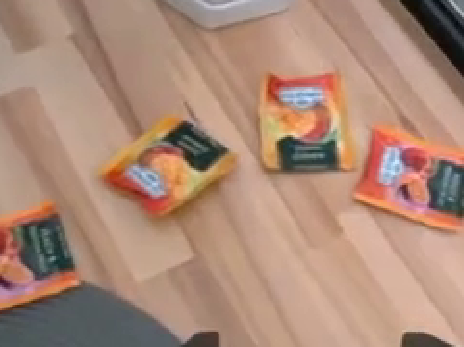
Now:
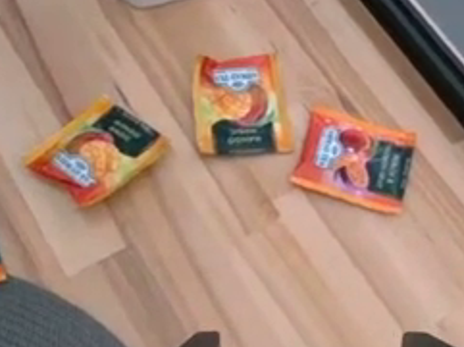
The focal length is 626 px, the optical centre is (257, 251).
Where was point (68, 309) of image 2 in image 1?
[138, 315]
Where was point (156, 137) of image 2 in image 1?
[224, 152]
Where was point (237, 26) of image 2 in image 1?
[301, 47]
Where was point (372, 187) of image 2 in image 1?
[433, 205]
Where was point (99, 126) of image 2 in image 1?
[168, 140]
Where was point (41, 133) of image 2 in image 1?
[113, 146]
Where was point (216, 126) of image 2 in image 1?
[281, 142]
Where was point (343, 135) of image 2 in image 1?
[405, 154]
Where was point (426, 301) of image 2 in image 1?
out of view
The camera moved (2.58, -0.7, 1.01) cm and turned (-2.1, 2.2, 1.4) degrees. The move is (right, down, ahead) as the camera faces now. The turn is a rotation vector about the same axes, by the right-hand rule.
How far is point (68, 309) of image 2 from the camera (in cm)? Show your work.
In image 1: (138, 315)
Lens distortion: small
Corrected for the turn = (138, 315) rotated by (2.1, -2.2, -1.4) degrees = (115, 296)
Parallax in x = 115 − 68 = 47 px
Pixels from centre = 115 − 257 = -142 px
Depth = (focal length × move right − pixels from centre × move ahead) ÷ parallax = (626 × 2.58 − (-142) × 1.01) ÷ 47 = (1615.08 − (-143.42)) ÷ 47 = 1758.5 ÷ 47 = 37.4 cm
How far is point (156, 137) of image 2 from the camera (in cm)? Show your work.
In image 1: (224, 152)
Lens distortion: small
Corrected for the turn = (224, 152) rotated by (2.1, -2.2, -1.4) degrees = (197, 129)
Parallax in x = 197 − 156 = 41 px
Pixels from centre = 197 − 257 = -60 px
Depth = (focal length × move right − pixels from centre × move ahead) ÷ parallax = (626 × 2.58 − (-60) × 1.01) ÷ 41 = (1615.08 − (-60.6)) ÷ 41 = 1675.68 ÷ 41 = 40.9 cm
